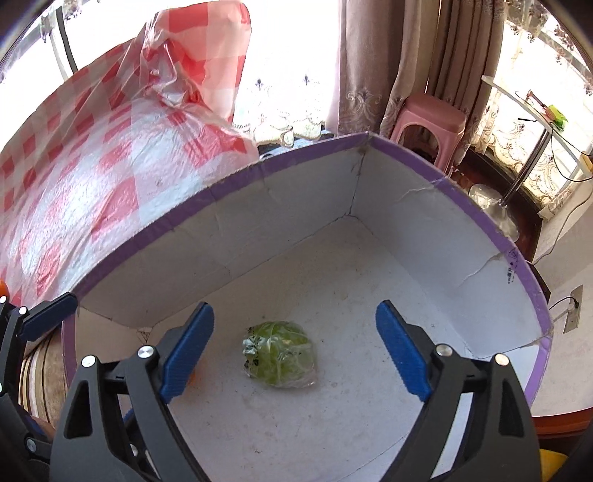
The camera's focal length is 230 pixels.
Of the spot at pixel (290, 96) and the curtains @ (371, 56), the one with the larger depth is the spot at pixel (290, 96).
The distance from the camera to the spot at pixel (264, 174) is 166 millimeters.
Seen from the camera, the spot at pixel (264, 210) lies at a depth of 192 millimeters.
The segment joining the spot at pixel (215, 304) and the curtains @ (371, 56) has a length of 928 millimeters.
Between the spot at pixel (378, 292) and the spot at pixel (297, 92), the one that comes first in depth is the spot at pixel (378, 292).
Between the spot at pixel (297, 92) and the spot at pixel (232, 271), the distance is 943 millimeters.
